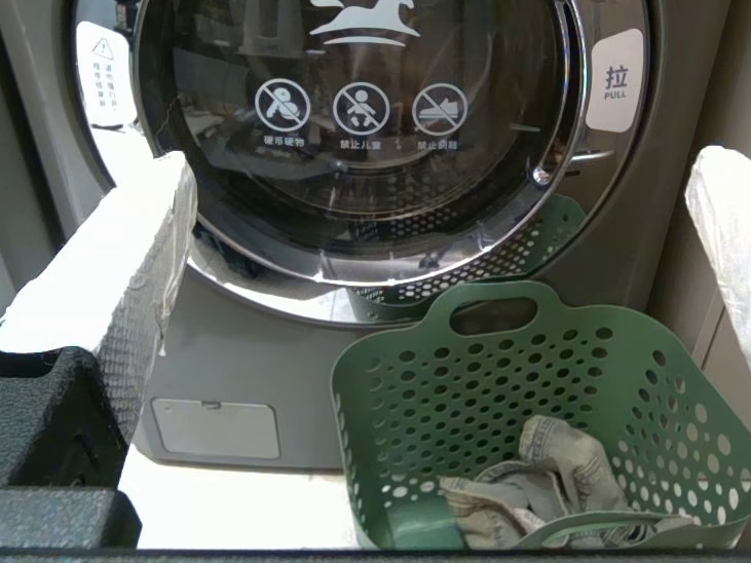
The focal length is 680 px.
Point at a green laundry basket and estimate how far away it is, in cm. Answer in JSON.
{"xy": [439, 389], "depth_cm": 79.8}
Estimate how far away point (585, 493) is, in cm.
78.1
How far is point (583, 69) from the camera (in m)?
0.622
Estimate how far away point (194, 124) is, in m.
0.648
